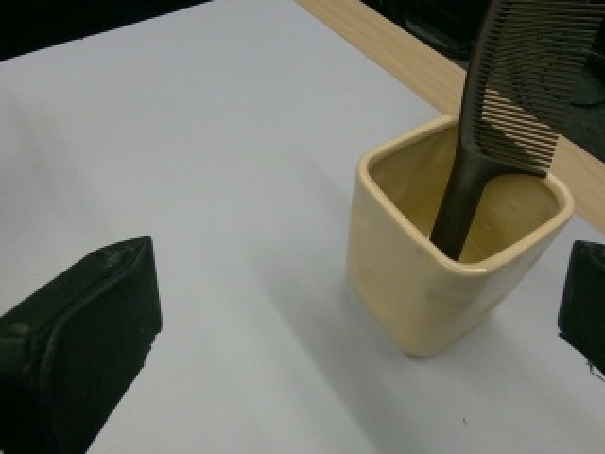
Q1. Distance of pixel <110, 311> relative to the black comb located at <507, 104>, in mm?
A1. Around 186 millimeters.

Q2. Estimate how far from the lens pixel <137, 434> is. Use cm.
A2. 23.1 centimeters.

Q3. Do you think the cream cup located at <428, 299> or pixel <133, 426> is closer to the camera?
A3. The cream cup located at <428, 299>, I think.

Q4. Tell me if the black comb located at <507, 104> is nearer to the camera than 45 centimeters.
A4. Yes.

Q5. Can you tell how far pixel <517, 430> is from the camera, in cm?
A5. That's 22.3 centimeters.

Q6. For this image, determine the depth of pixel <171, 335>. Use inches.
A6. 10.4 inches, roughly.

